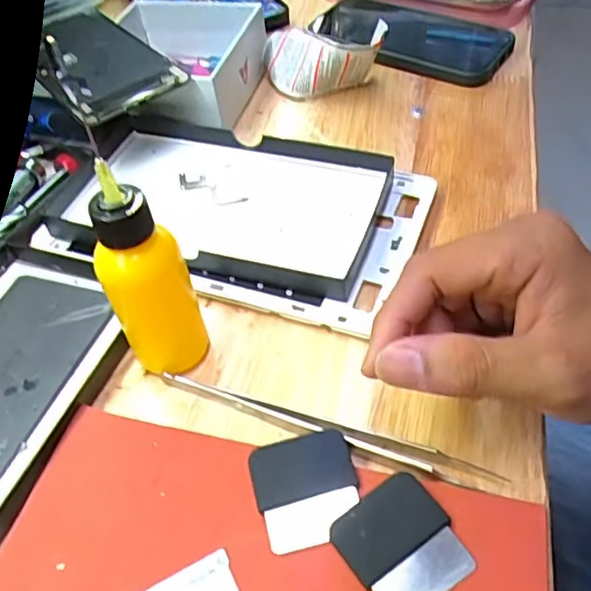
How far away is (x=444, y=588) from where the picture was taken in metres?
0.209

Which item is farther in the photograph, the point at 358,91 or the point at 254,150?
the point at 358,91

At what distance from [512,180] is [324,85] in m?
0.141

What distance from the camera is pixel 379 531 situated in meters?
0.220

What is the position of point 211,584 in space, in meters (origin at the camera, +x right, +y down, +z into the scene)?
(-0.030, 0.103, 0.214)

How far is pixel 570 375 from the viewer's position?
20.7 cm

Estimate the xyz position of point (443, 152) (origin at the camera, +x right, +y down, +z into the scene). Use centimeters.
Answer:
(9.2, -8.9, 37.6)

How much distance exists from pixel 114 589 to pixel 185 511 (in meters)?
0.035

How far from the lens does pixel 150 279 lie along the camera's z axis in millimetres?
241

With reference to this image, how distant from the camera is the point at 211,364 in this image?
285mm

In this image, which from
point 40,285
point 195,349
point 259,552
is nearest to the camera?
point 259,552

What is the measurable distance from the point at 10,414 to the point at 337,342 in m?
0.152

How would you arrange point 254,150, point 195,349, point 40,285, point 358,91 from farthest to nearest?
point 358,91 → point 254,150 → point 40,285 → point 195,349

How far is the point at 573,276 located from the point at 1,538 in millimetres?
238

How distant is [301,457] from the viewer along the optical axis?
24.1 cm

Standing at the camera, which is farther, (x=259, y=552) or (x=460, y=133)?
(x=460, y=133)

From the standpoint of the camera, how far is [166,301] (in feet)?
0.824

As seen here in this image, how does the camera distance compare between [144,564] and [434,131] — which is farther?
[434,131]

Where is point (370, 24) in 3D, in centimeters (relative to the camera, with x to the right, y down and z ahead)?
(6.3, -22.7, 50.3)

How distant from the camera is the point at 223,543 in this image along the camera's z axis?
0.223 meters

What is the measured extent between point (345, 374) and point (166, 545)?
0.345ft

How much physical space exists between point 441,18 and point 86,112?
28.7 cm

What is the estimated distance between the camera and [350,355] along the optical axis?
0.927 ft
